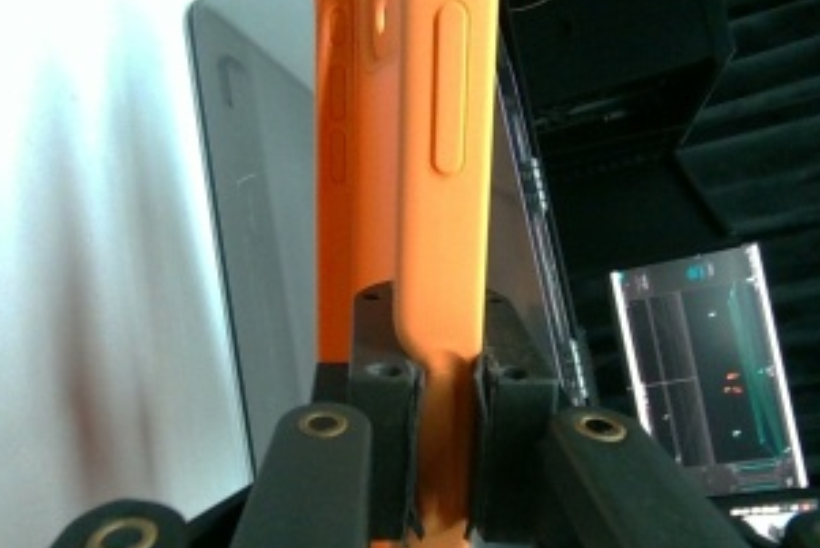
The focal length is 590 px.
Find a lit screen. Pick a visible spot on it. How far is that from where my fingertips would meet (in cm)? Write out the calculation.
Where the fingertips would meet: pixel (414, 320), depth ≈ 11.2 cm
Lit screen: pixel (701, 369), depth ≈ 148.9 cm
Ahead = object depth - fingertip depth = 148.9 - 11.2 = 137.7 cm
Right of the fingertips ≈ 83.5 cm
Down from the fingertips ≈ 20.4 cm
Total distance = sqrt(ahead^2 + right^2 + down^2) = sqrt(137.7^2 + 83.5^2 + 20.4^2) = 162.3 cm
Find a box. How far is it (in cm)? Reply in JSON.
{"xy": [257, 233], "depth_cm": 22.1}
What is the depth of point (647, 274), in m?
1.501
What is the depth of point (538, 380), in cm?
7.2
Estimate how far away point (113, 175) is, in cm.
15.7
